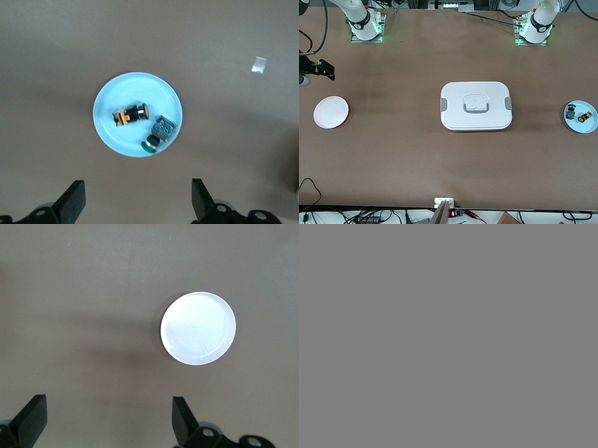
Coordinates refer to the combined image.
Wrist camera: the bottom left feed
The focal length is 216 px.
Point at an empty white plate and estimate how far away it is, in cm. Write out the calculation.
Pixel: (198, 329)
Opposite edges: (160, 328), (235, 328)
Size in the image = 235 − 160 = 75 px
Real size ≈ 18.9 cm
Distance = focal length × real size / size in the image = 216 × 18.9 / 75 = 54.4 cm
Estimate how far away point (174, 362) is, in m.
0.565
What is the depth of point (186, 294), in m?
0.516
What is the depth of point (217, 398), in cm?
58.2
